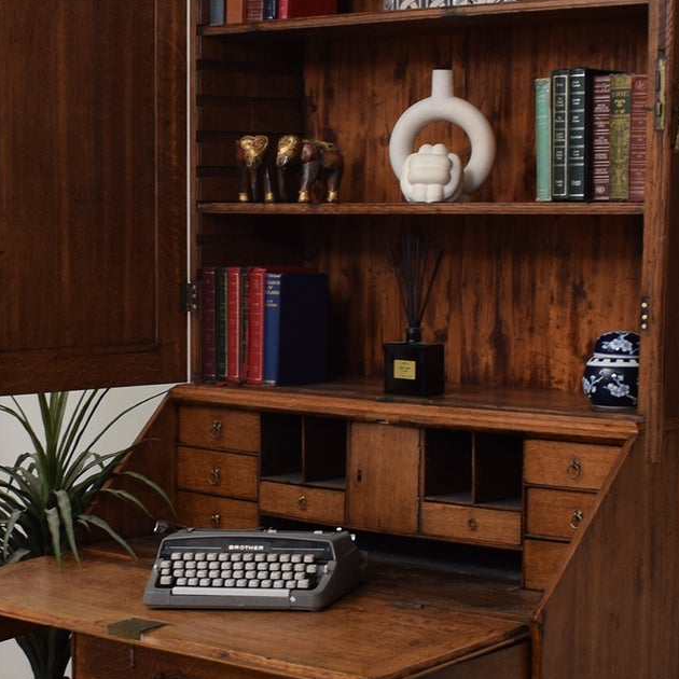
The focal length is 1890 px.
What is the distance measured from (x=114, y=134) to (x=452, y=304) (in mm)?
709

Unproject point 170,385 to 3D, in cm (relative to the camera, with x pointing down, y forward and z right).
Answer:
(9, 372, -33)

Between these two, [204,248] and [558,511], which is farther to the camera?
[204,248]

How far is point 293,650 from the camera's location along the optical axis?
2.66 m

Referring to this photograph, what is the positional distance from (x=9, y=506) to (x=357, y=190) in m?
0.92

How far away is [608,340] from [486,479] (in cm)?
31

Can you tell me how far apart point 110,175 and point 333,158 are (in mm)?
446

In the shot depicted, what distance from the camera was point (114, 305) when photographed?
11.5 feet

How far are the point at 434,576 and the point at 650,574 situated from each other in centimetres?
42

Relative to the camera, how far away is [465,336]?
3578 mm

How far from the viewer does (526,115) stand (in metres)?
3.49

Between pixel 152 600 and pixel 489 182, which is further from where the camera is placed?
pixel 489 182

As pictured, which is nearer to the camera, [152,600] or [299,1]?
[152,600]

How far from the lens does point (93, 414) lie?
4.15 meters

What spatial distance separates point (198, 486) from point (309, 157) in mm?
664

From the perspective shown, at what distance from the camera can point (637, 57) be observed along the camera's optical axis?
11.0 ft

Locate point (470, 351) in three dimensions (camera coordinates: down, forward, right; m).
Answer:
(0.02, 3.57, 0.25)

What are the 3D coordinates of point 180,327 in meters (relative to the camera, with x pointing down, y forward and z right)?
(-0.02, 3.62, -0.30)

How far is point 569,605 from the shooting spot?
2836 mm

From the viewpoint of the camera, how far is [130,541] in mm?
3519

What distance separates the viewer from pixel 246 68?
370 centimetres
